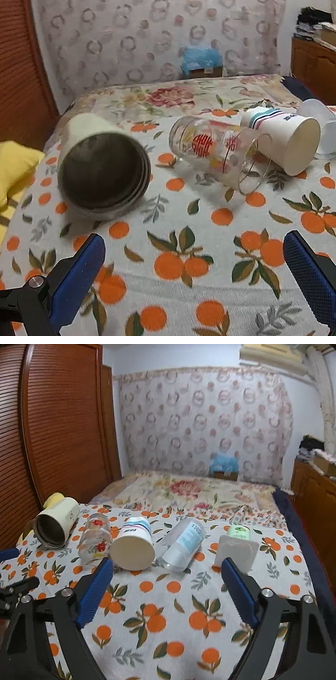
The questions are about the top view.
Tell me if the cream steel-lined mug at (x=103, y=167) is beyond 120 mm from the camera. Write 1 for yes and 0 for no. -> 1
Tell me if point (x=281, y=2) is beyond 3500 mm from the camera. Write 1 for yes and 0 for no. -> 0
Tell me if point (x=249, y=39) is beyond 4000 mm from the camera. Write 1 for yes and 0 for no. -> 0
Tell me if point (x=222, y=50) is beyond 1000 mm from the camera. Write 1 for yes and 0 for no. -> 1
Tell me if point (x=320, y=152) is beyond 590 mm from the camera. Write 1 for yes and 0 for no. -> 0
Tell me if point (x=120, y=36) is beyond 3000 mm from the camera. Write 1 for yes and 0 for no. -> 0
